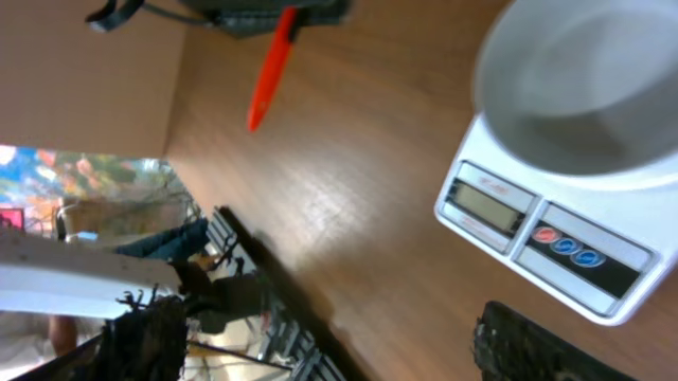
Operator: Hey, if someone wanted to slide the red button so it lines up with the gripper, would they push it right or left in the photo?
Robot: Left
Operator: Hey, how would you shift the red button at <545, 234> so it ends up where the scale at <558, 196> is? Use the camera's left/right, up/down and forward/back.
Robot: Right by 4 mm, up by 28 mm and back by 9 mm
